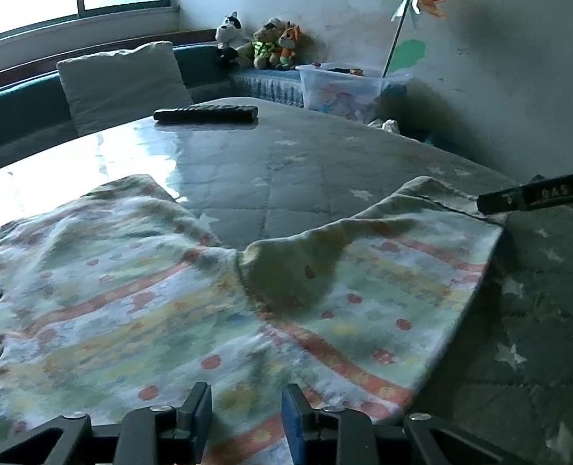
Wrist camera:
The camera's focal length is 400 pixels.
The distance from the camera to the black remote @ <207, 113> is 23.4 inches.
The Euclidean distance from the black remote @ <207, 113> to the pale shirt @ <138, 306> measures 17.6 inches.
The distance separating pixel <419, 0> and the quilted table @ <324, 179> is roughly 51.7 inches.
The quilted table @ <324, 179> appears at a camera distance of 15.4 inches.
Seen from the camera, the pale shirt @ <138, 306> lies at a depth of 8.5 inches.
